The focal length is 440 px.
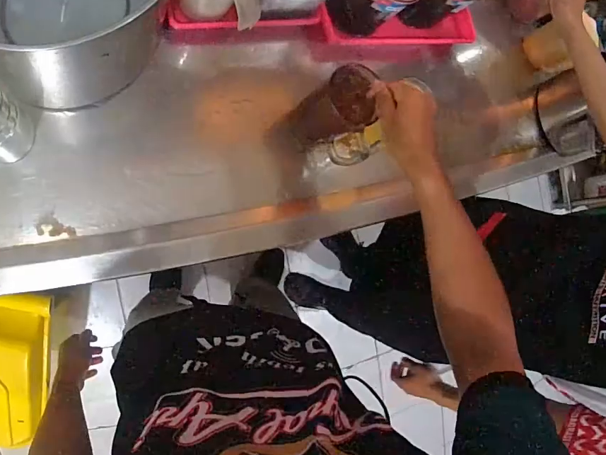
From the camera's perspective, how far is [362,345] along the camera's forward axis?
5.303 feet

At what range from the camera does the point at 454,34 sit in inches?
32.16

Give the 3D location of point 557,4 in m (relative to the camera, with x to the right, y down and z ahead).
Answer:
(0.429, -0.327, 0.544)

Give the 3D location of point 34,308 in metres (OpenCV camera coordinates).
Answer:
(-0.553, 0.193, 0.783)

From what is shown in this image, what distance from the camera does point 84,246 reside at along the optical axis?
2.440 feet

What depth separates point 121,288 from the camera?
1.324 meters

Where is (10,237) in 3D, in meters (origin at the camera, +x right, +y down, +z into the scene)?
(-0.411, 0.028, 0.519)

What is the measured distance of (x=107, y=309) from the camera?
131.1 centimetres

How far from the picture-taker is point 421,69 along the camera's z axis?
814 millimetres

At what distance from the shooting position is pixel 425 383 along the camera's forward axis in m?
0.844

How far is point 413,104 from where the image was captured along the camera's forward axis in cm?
50.2

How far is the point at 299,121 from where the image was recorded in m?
0.667
